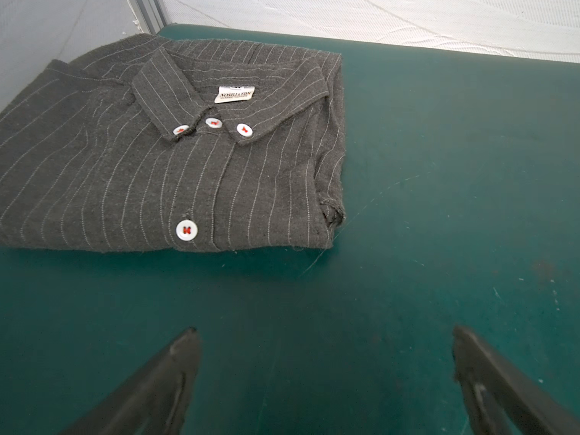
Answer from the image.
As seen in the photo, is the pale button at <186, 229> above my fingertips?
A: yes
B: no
A
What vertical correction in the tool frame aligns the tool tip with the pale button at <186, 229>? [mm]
up 6 mm
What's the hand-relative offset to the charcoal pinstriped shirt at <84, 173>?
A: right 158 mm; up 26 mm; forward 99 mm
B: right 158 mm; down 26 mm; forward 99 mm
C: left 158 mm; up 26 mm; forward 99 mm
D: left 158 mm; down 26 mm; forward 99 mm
C
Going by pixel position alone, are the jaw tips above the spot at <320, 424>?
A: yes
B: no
A
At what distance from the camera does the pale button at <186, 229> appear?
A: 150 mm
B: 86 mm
A
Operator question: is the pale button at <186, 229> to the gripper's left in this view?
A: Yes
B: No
A
